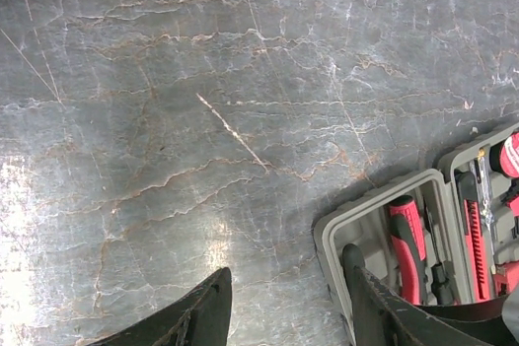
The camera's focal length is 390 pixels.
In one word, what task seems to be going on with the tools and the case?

Packing

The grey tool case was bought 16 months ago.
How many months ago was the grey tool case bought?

The grey tool case was bought 16 months ago.

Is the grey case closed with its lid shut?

No, it's open.

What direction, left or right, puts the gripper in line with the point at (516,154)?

right

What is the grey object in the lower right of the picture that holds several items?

An open toolbox

